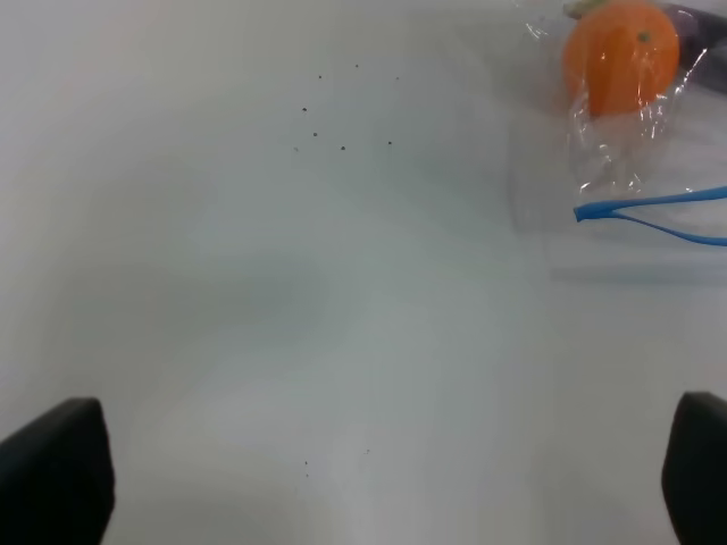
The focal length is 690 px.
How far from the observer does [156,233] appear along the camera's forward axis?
17.32 inches

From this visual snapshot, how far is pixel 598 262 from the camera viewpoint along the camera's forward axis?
430 millimetres

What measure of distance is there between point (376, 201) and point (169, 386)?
174 mm

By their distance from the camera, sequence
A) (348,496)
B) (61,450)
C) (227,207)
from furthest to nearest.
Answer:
(227,207) → (348,496) → (61,450)

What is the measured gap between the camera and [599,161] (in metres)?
0.469

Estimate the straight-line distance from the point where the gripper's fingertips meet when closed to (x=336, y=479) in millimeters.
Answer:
249

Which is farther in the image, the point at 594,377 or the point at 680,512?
the point at 594,377

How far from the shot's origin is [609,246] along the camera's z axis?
0.436 meters

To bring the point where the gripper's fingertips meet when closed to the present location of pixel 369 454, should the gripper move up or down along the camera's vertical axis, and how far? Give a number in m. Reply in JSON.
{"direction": "down", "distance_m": 0.065}

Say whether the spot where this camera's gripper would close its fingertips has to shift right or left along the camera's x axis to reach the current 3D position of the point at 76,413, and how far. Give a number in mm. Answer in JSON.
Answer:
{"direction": "left", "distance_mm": 51}

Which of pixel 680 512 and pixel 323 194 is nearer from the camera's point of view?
pixel 680 512

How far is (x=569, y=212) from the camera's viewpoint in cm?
44.9

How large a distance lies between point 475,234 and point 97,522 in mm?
348

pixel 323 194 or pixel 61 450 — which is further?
pixel 323 194

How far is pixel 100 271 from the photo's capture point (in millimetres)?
425

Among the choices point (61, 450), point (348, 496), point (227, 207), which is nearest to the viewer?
point (61, 450)

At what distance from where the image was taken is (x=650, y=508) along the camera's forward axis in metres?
0.353

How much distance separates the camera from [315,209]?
17.74 inches

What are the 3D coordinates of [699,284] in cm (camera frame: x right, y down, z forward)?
(20.0, 0.5, 42.3)

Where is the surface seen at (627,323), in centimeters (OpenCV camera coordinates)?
(15.2, 2.7, 40.8)

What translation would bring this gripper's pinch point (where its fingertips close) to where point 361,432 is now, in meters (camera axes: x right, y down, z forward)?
(-0.008, 0.054, 0.250)

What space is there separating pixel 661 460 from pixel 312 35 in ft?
1.266

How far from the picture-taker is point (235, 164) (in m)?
0.470

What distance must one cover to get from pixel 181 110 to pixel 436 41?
0.201 metres

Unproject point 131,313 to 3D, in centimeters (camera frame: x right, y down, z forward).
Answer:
(-14.1, 2.2, 41.0)

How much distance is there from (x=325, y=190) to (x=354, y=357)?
12.4 centimetres

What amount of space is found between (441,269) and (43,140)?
288 millimetres
